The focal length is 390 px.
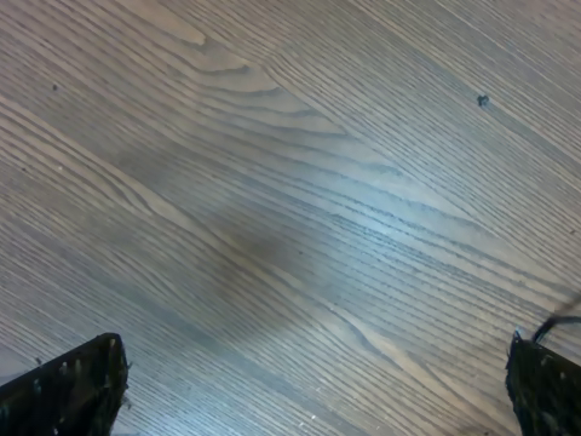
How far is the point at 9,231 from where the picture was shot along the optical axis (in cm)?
30.9

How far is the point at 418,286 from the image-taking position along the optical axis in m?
0.313

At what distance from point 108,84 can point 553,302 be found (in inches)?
15.80

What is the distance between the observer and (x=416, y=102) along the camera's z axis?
0.313m

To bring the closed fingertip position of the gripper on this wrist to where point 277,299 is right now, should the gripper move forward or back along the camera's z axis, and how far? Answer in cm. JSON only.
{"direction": "forward", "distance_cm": 21.7}

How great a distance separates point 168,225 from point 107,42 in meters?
0.147

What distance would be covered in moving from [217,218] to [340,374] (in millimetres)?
158

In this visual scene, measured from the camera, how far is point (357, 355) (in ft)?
1.025

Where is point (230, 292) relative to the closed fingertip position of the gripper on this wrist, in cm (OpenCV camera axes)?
(-5.3, 2.4, 21.6)

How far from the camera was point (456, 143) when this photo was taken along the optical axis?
314mm

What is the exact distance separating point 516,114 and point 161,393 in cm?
36.4

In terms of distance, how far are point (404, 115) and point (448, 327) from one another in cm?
17.7

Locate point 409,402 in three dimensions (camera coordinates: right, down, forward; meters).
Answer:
(0.098, 0.151, 0.313)

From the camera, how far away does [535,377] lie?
8.0cm

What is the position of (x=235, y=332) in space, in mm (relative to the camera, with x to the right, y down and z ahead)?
(-42, 89, 311)

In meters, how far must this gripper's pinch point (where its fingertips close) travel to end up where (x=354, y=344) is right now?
0.232

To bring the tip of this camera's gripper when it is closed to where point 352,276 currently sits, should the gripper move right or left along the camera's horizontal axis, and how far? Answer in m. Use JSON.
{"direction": "right", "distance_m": 0.043}

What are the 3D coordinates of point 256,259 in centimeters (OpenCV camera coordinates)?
(-2.6, 3.3, 31.1)

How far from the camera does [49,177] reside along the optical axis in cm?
31.0

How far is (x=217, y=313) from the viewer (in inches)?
12.24

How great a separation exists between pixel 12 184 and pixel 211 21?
0.636ft

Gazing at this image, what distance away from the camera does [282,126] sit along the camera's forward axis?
312 millimetres
